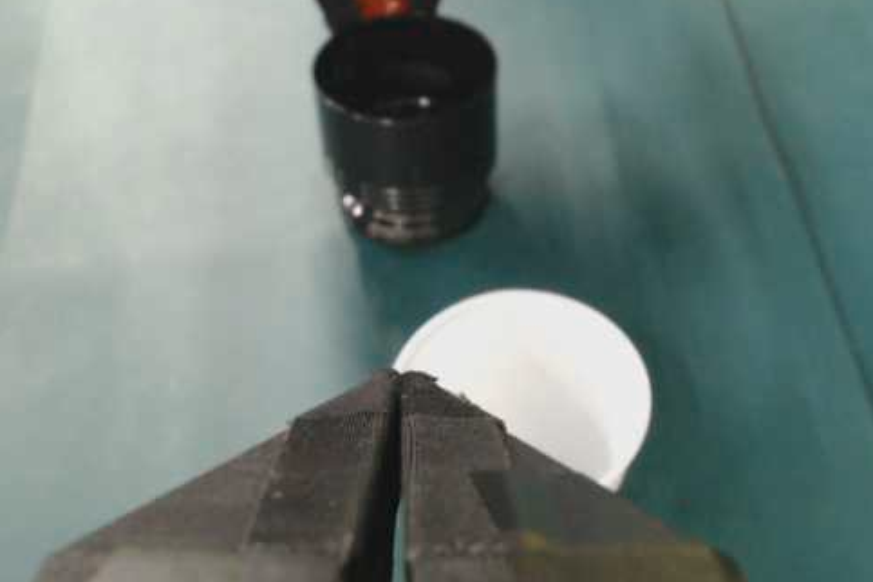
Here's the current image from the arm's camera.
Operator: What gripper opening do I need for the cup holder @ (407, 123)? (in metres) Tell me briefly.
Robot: The physical width of the cup holder @ (407, 123) comes out to 0.062 metres.
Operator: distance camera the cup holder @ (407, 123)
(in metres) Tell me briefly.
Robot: The cup holder @ (407, 123) lies at roughly 0.381 metres from the camera.
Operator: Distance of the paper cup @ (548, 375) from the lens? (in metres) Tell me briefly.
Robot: From where the picture was taken, the paper cup @ (548, 375) is about 0.366 metres away.
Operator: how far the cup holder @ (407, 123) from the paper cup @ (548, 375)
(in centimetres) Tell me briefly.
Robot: The straight-line distance between the cup holder @ (407, 123) and the paper cup @ (548, 375) is 9.8 centimetres.
